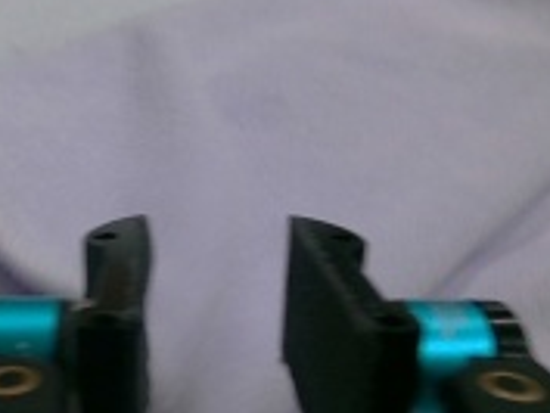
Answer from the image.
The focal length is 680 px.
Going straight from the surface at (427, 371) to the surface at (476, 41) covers 28 cm.
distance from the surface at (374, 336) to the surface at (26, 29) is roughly 23 cm
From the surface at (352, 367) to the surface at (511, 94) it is 26 cm.
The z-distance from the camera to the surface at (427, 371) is 8 cm.
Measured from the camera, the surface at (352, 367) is 8 cm away.
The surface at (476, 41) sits 34 cm from the camera.
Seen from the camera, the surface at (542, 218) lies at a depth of 27 cm.
